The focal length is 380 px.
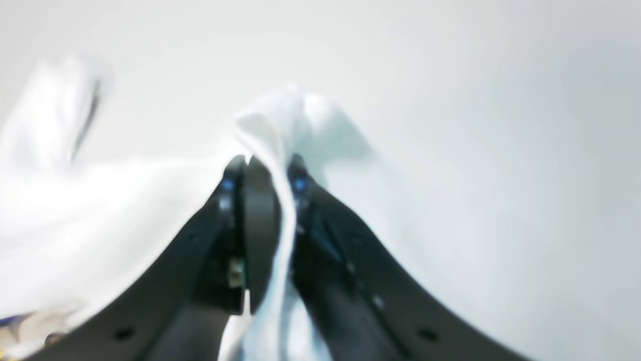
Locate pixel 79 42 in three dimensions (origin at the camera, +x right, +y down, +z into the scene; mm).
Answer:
(-192, -109, 294)

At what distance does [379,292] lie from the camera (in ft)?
0.220

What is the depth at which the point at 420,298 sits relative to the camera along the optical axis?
0.219 ft

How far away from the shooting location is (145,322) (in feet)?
0.189

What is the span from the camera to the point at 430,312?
0.063m

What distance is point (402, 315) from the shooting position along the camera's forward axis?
0.062 m

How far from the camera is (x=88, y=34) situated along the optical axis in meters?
0.296

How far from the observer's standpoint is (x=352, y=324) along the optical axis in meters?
0.071

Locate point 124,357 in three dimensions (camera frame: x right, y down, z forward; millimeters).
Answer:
(-27, 25, 50)

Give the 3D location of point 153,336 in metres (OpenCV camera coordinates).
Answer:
(-0.025, 0.024, 0.054)

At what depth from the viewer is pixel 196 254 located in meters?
0.076

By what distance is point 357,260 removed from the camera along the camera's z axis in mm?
75
